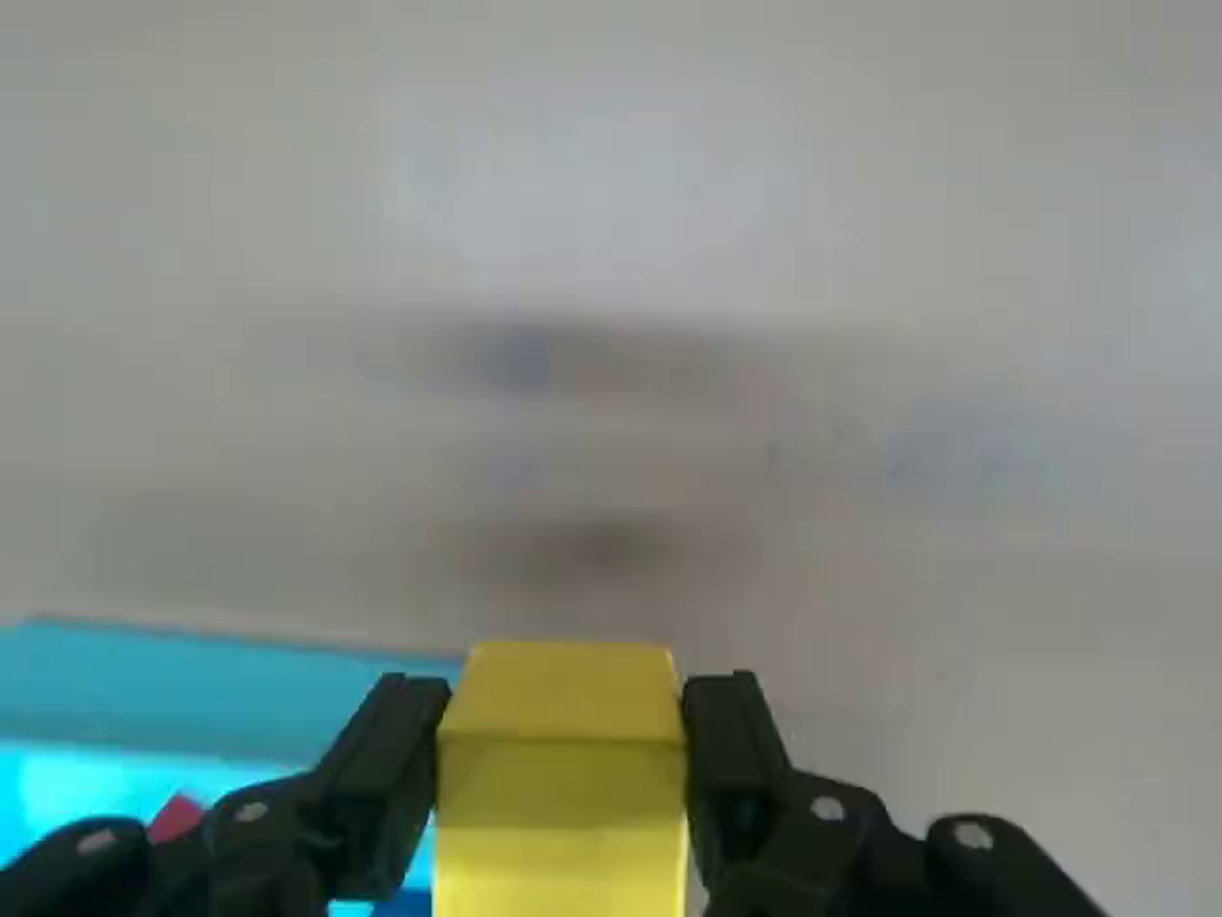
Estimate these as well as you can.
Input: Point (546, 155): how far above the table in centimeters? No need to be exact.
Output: 0
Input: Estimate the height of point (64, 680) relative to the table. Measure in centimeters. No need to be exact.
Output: 5
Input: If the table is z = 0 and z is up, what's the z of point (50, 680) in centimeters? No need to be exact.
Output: 5
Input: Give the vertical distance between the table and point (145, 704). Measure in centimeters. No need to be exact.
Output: 7
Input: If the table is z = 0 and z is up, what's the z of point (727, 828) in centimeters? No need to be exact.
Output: 23
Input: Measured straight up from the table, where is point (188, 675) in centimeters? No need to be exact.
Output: 4
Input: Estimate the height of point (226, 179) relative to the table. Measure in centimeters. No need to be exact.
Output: 0
